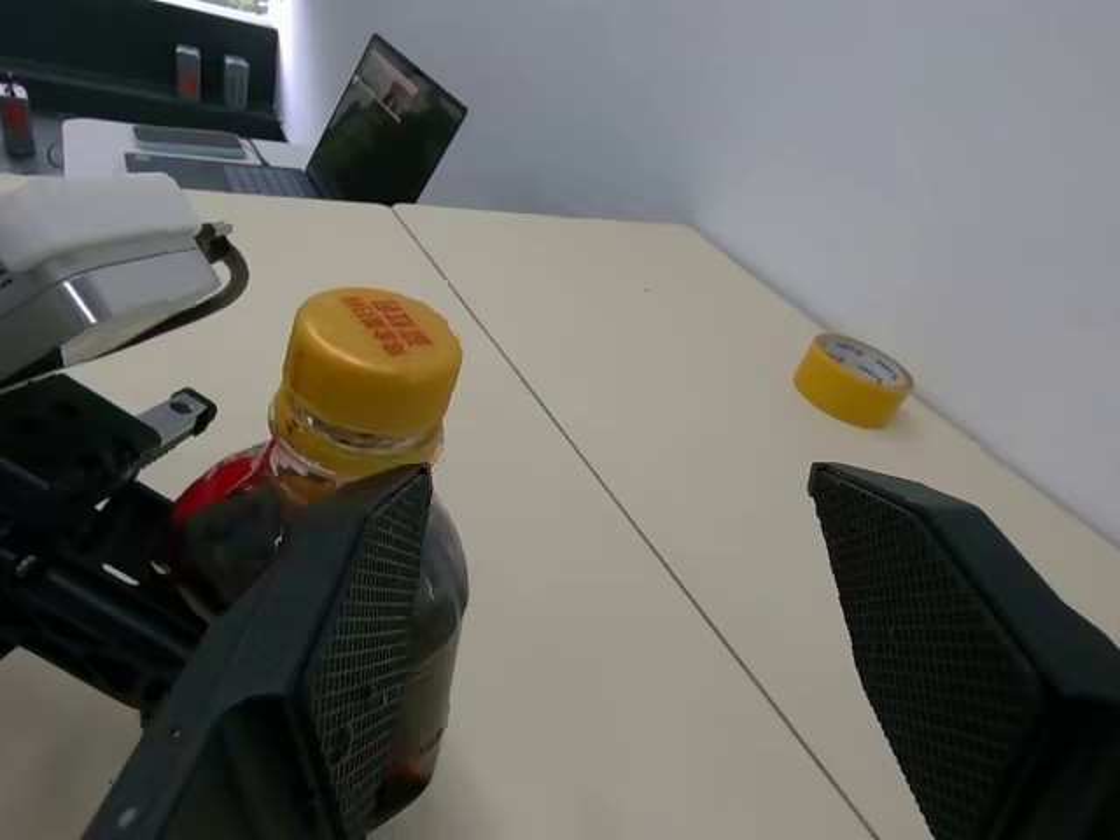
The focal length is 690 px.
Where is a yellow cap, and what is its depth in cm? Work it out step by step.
Location: (371, 366)
Edges: (286, 360), (449, 401)
Apparent size = sqrt((449 - 286)^2 + (401 - 360)^2) = 168 px
Actual size: about 2.8 cm
Depth = focal length * actual size / apparent size = 690 * 2.8 / 168 = 11.5 cm
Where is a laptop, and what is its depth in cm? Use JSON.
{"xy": [394, 123], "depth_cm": 84.7}
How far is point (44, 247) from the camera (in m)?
0.108
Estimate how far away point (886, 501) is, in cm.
8.3
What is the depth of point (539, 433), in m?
0.413
